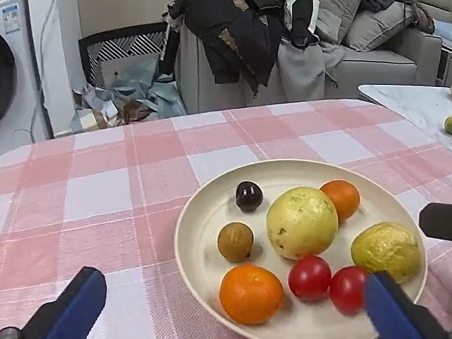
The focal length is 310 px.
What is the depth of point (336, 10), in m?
1.28
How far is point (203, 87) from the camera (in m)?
1.07
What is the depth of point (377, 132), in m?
0.42
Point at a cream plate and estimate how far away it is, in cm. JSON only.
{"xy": [192, 248], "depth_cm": 22.9}
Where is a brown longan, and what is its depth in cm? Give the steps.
Location: (236, 241)
Edges: (216, 242), (253, 242)
Size in the image = 253 - 216 = 37 px
True size ≈ 2.7 cm
Depth = focal length × true size / size in the image = 310 × 2.7 / 37 = 22.6 cm
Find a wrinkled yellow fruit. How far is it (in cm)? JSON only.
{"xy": [386, 251], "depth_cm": 18.7}
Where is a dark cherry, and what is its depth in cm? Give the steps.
Location: (249, 196)
Edges: (249, 181), (249, 212)
Size in the image = 212 - 181 = 31 px
True size ≈ 2.7 cm
Depth = focal length × true size / size in the image = 310 × 2.7 / 31 = 27.0 cm
